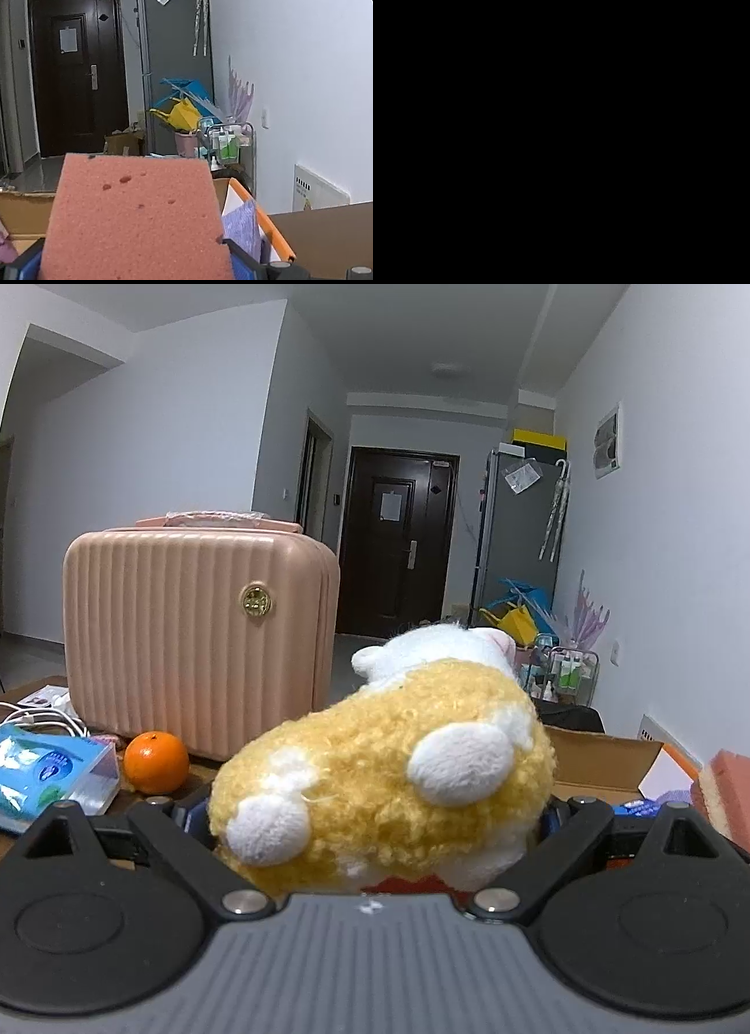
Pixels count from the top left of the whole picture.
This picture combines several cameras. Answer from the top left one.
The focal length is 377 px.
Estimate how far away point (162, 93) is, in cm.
284.9
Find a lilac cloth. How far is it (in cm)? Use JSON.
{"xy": [239, 226], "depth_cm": 28.0}
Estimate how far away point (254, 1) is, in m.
1.66
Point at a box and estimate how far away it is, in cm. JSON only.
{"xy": [277, 238], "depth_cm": 27.9}
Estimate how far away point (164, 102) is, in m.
2.70
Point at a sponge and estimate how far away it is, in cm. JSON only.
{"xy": [140, 247], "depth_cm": 12.4}
